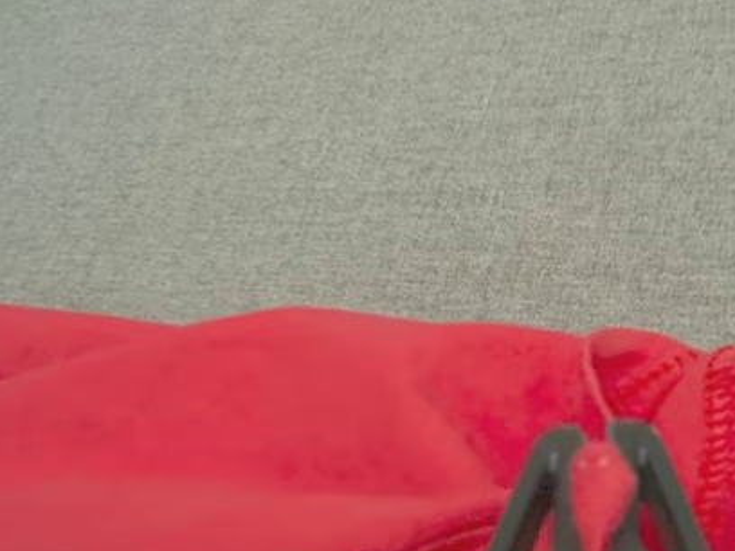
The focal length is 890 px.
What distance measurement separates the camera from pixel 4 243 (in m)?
0.271

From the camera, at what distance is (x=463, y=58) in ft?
0.773

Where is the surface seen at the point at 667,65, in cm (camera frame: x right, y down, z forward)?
(7.0, -5.0, 20.4)

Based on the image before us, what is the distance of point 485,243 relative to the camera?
0.196 metres

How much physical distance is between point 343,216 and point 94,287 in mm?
68

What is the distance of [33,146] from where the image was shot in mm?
294

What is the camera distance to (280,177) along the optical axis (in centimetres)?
23.7

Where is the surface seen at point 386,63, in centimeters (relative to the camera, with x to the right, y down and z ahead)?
(0.6, -5.6, 24.7)

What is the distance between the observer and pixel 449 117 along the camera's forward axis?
224mm

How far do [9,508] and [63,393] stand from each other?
0.023 metres

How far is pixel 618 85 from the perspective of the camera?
0.680ft

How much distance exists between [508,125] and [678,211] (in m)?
0.052

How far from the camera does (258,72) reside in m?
0.269

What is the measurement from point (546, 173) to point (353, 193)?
4.8cm

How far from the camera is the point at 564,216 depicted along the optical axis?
0.190 m

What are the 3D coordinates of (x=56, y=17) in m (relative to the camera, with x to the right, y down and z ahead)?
(-0.103, -0.087, 0.342)
